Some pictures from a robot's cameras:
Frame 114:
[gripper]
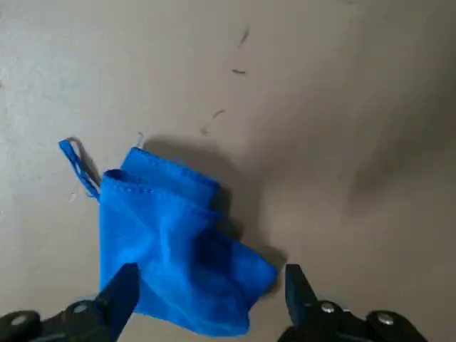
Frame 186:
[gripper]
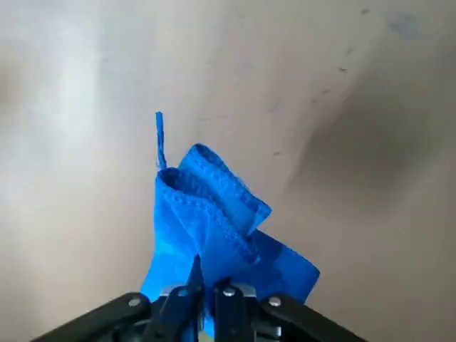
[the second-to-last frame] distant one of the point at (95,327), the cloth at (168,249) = the cloth at (168,249)
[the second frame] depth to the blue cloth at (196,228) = 13.9cm
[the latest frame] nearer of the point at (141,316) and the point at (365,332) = the point at (141,316)
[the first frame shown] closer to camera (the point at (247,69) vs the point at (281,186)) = the point at (247,69)
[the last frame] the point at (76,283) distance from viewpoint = 46.0cm
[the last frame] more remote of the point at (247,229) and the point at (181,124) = the point at (181,124)
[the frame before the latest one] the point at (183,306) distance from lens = 18.2cm
